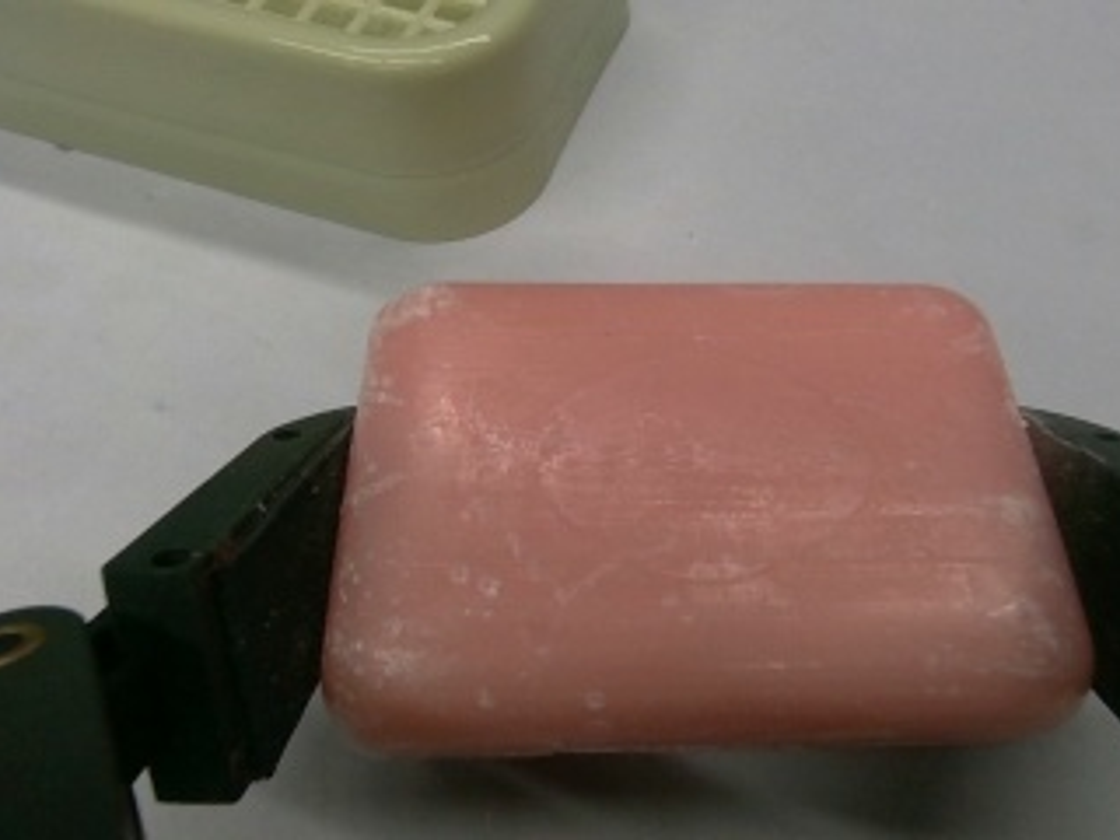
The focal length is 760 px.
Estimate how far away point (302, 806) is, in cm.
9.0
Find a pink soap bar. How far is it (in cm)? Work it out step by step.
Pixel: (698, 530)
Edges: (344, 519), (1051, 519)
Span in pixels = 1051 − 344 = 707 px
Actual span ≈ 6.5 cm
Depth = focal length × actual span ÷ span in pixels = 760 × 6.5 ÷ 707 = 7.0 cm
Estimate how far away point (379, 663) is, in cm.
6.2
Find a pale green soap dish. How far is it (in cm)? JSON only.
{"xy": [376, 113], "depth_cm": 11.0}
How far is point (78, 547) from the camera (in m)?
0.104
